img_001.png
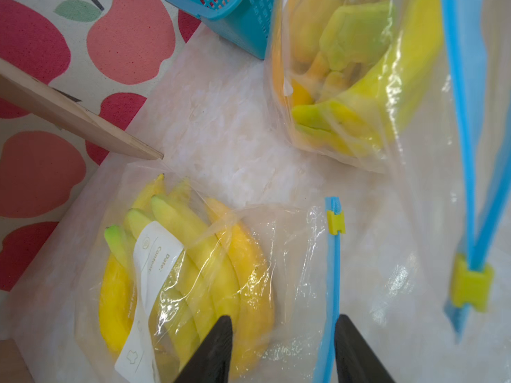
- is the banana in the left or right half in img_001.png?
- Left.
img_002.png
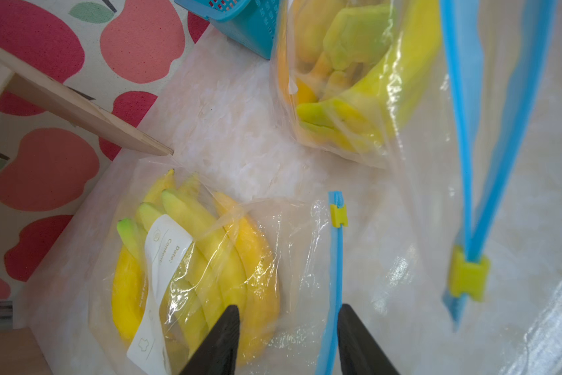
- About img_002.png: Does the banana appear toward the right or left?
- Left.
